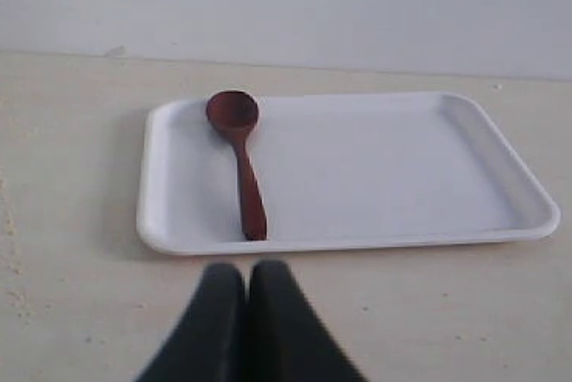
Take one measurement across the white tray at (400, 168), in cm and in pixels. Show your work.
True span: about 26.3 cm
Edge pixels: (141, 179), (524, 166)
Span in pixels = sqrt((524 - 141)^2 + (179 - 166)^2) = 383 px
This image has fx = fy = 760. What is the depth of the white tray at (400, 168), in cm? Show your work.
Distance = focal length * true span / span in pixels = 760 * 26.3 / 383 = 52.2 cm
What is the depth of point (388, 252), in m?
0.461
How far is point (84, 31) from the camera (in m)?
0.713
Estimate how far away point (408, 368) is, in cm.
38.2
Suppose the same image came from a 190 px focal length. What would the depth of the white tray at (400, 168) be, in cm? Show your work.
Distance = focal length * true span / span in pixels = 190 * 26.3 / 383 = 13.0 cm
